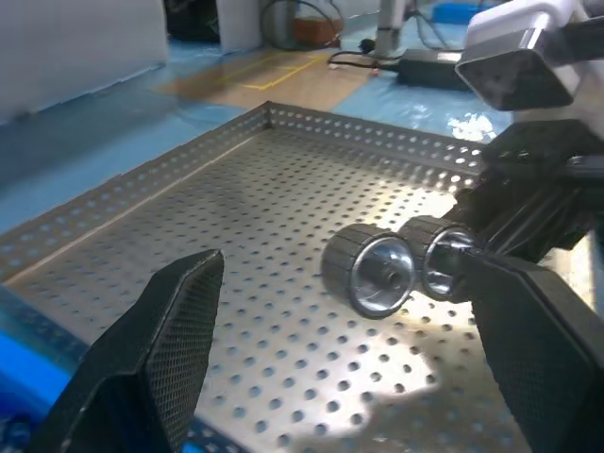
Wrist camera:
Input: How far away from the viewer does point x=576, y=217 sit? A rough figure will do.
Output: 0.17 meters
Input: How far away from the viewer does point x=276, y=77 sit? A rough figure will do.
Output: 0.75 meters
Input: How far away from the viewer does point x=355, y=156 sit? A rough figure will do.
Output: 0.46 meters
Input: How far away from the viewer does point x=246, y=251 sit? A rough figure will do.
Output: 0.31 meters
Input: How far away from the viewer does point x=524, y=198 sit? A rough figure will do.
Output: 0.17 meters
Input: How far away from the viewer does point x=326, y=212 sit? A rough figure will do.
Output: 0.36 meters
